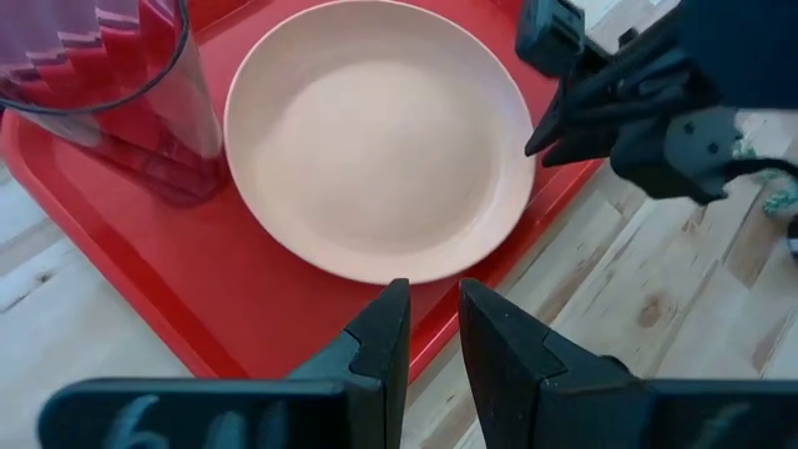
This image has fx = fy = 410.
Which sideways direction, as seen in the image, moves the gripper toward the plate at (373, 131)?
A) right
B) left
B

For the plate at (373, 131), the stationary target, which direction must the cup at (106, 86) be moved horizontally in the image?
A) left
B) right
B

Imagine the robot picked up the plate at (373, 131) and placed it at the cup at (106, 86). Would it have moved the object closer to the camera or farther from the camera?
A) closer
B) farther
A

